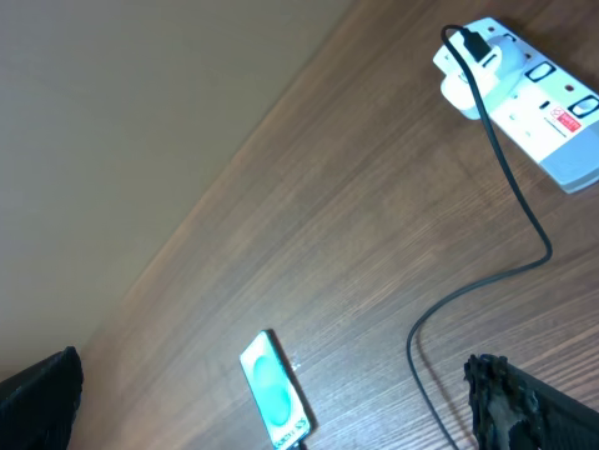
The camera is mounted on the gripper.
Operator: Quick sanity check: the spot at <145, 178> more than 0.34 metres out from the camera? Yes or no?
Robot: yes
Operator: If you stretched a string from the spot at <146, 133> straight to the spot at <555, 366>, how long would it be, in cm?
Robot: Approximately 59.2 centimetres.
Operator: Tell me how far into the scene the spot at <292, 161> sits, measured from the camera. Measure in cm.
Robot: That's 60.8 centimetres.
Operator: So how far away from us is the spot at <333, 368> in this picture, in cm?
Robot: Its depth is about 47.3 centimetres.
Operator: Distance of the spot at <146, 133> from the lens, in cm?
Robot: Close to 62.5 centimetres.
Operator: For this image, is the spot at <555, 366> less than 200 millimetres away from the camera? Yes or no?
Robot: no
